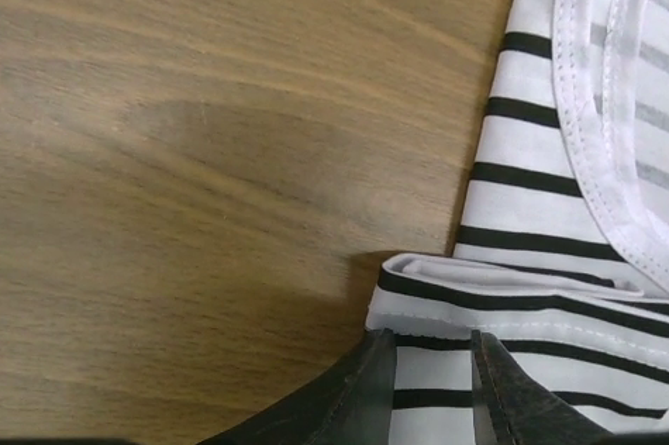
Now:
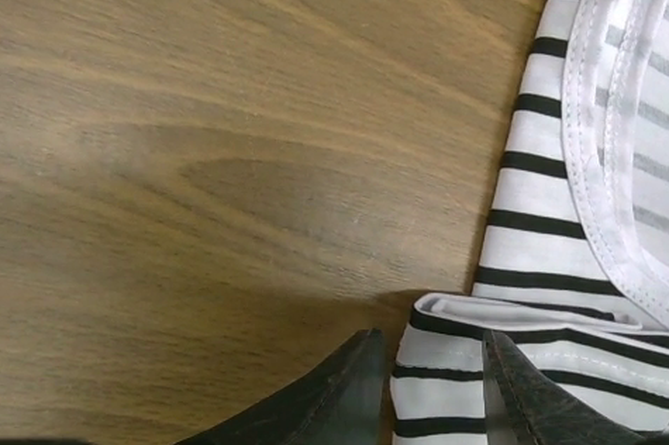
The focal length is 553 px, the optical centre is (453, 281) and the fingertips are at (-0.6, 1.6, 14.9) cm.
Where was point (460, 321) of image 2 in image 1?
[436, 283]
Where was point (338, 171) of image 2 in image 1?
[299, 117]
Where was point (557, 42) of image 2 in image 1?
out of view
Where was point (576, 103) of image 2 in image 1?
[569, 41]
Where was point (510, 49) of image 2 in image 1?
out of view
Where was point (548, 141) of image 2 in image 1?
[538, 85]
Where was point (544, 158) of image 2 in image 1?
[533, 105]
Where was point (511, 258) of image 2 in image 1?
[498, 217]
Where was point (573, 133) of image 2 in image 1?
[566, 76]
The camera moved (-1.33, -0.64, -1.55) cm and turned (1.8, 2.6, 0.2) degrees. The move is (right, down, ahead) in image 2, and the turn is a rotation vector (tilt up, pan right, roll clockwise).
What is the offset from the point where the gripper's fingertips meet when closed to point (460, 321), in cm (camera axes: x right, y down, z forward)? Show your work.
Match in image 1: (436, 283)
Lens distortion: small
Without the rotation = (436, 283) rotated by (-1.8, -2.6, -0.2) degrees = (411, 301)
Shift in x = 411 - 460 = -49 px
Pixels from centre = 411 - 453 = -42 px
Depth = (focal length * move right - pixels from centre * move ahead) / shift = (553 * (-1.33) - (-42) * (-1.55)) / (-49) = (-735.49 - 65.1) / (-49) = -800.59 / (-49) = 16.3 cm
Right of the camera = (x - centre x) * depth / focal length = (460 - 453) * 16.3 / 553 = 0.2 cm
Down from the camera = (y - centre y) * depth / focal length = (321 - 281) * 16.3 / 553 = 1.2 cm
Offset = (right, down, depth) - fingertips = (0.2, 1.2, 16.3) - (-0.6, 1.6, 14.9) = (0.8, -0.4, 1.4) cm
Is that point where the fingertips would close? maybe
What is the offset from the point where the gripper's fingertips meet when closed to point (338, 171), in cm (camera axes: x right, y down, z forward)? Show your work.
Match in image 1: (299, 117)
Lens distortion: small
Without the rotation = (299, 117) rotated by (-1.8, -2.6, -0.2) degrees = (273, 134)
Shift in x = 273 - 338 = -65 px
Pixels from centre = 273 - 453 = -180 px
Depth = (focal length * move right - pixels from centre * move ahead) / shift = (553 * (-1.33) - (-180) * (-1.55)) / (-65) = (-735.49 - 279) / (-65) = -1014.49 / (-65) = 15.6 cm
Right of the camera = (x - centre x) * depth / focal length = (338 - 453) * 15.6 / 553 = -3.2 cm
Down from the camera = (y - centre y) * depth / focal length = (171 - 281) * 15.6 / 553 = -3.1 cm
Offset = (right, down, depth) - fingertips = (-3.2, -3.1, 15.6) - (-0.6, 1.6, 14.9) = (-2.6, -4.7, 0.7) cm
Is that point where the fingertips would close? no
